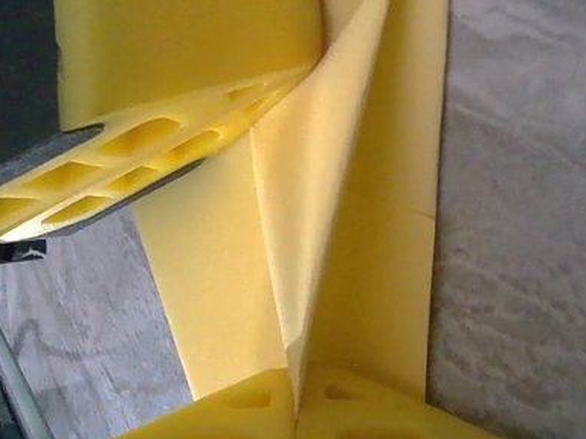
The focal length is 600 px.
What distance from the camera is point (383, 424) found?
0.243 ft

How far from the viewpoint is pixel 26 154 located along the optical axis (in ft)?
0.23

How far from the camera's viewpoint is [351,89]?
0.08 meters

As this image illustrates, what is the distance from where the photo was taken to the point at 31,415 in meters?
0.33

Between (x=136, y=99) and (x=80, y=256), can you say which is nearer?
(x=136, y=99)

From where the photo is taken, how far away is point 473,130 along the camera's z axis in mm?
71

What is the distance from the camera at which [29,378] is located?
1.036 ft

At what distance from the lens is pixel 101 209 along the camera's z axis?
0.11 meters

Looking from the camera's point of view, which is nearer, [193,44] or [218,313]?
[193,44]

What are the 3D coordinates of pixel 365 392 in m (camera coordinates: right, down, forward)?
(0.010, 0.023, 0.083)

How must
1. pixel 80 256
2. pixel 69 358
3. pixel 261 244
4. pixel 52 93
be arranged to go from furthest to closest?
pixel 69 358, pixel 80 256, pixel 261 244, pixel 52 93

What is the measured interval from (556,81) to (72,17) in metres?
0.06

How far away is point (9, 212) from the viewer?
0.09 meters

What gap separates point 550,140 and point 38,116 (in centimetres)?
5.7

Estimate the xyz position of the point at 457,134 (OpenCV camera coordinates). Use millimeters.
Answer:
(20, -11, 73)

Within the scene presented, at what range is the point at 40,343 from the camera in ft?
0.94

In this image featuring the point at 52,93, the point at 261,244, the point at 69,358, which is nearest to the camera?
the point at 52,93

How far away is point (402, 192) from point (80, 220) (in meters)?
0.06

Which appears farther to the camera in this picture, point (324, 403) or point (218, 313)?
point (218, 313)

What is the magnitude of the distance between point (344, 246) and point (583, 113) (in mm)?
41

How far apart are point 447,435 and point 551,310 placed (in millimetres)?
19

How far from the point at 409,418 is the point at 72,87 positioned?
0.186 feet

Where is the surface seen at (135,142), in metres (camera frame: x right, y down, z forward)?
(-0.023, -0.011, 0.086)
